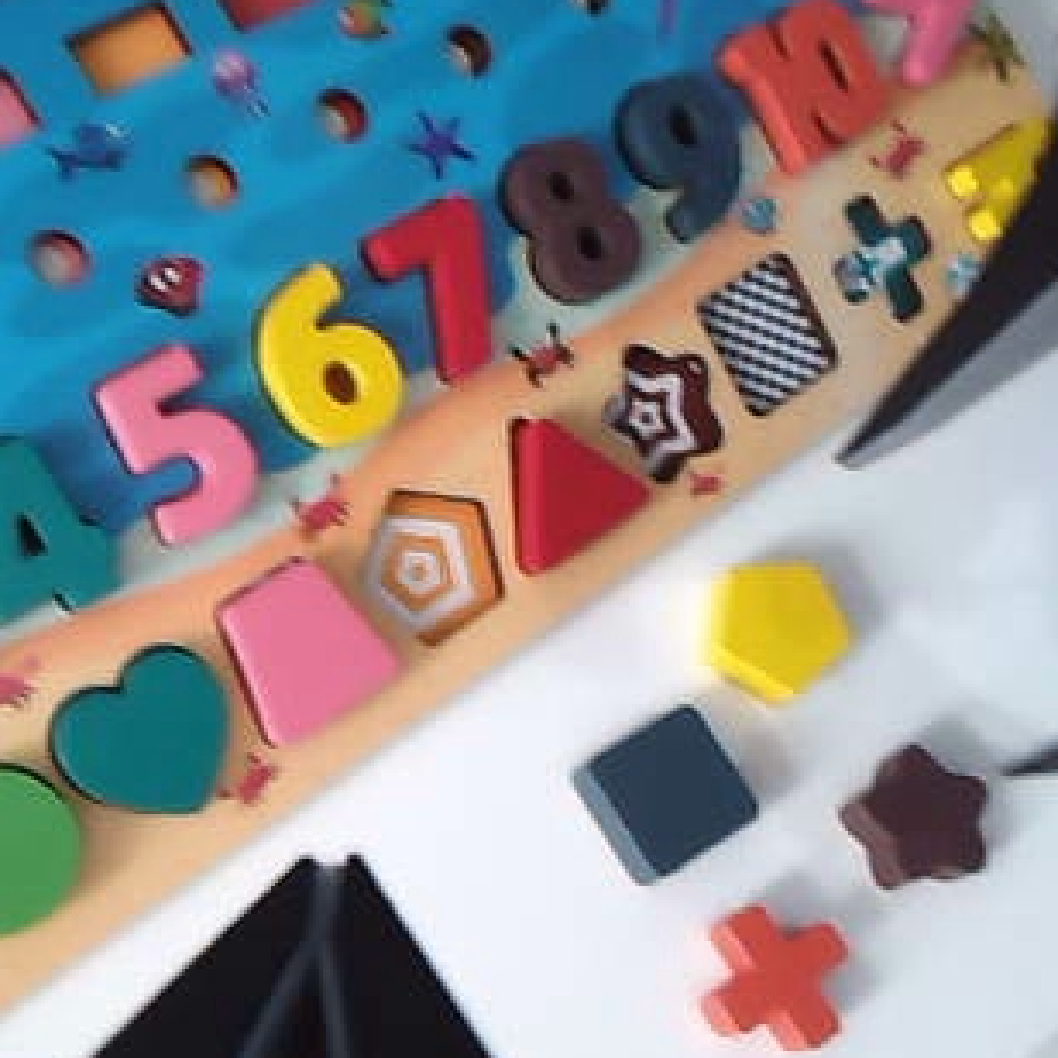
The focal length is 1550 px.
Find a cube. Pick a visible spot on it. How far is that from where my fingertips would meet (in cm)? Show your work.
Where the fingertips would meet: at (342, 904), depth ≈ 13.7 cm
Cube: at (664, 795), depth ≈ 35.7 cm
Ahead = object depth − fingertip depth = 35.7 − 13.7 = 22.0 cm
Right of the fingertips ≈ 6.5 cm
Down from the fingertips ≈ 0.8 cm
Distance = √(ahead² + right² + down²) = √(22.0² + 6.5² + 0.8²) = 23.0 cm
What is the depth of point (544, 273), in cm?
36.9
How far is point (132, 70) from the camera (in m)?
0.34
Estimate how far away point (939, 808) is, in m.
0.37
